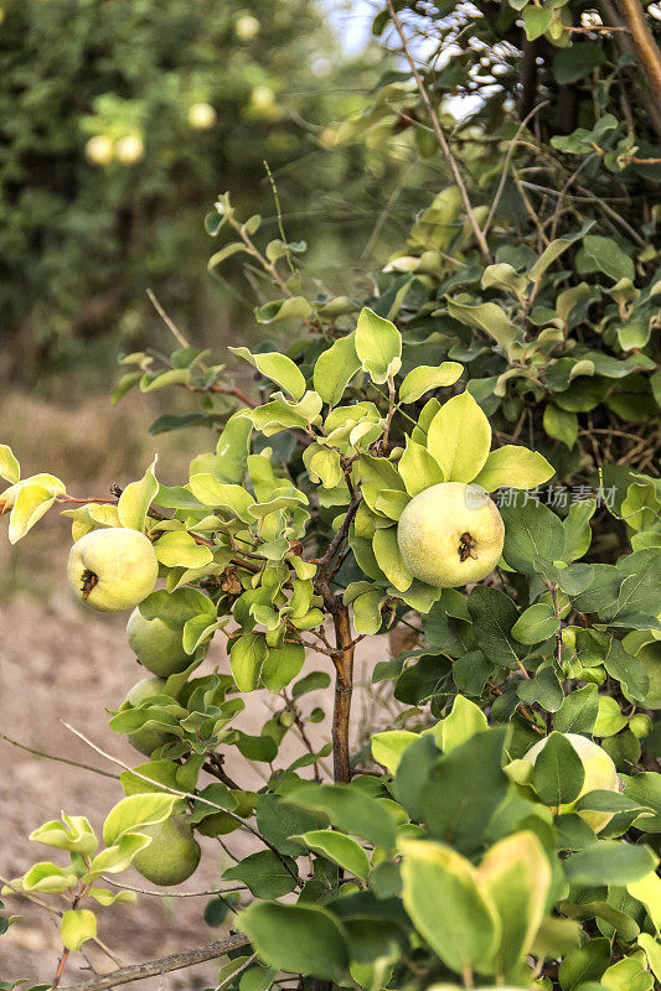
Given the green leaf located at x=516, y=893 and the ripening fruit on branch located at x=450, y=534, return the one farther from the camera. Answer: the ripening fruit on branch
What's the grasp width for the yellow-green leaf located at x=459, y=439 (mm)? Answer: 41 mm
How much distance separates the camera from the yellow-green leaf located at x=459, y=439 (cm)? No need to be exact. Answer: 90 cm
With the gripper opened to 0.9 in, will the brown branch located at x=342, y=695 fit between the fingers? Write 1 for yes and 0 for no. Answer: 1
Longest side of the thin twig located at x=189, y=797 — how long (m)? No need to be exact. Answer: 0.21 m
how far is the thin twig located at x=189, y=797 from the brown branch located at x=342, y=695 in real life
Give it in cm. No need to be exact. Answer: 13 cm
